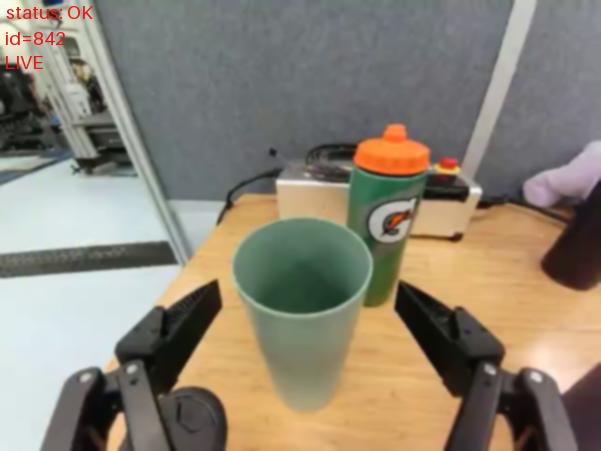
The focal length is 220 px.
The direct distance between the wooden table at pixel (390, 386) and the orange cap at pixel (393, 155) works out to twenty-three centimetres.
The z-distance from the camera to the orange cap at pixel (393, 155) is nineteen centimetres.
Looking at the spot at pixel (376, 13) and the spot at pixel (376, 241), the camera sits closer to the spot at pixel (376, 241).
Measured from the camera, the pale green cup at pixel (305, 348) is thirteen centimetres away.
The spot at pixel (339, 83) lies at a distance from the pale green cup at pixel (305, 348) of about fifty-three centimetres.
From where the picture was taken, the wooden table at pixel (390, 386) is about twenty-three centimetres away.
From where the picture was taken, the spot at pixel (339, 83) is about forty-eight centimetres away.
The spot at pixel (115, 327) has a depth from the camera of one hundred four centimetres.
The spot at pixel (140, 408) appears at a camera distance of nine centimetres.
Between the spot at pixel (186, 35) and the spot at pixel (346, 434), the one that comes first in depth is the spot at pixel (346, 434).
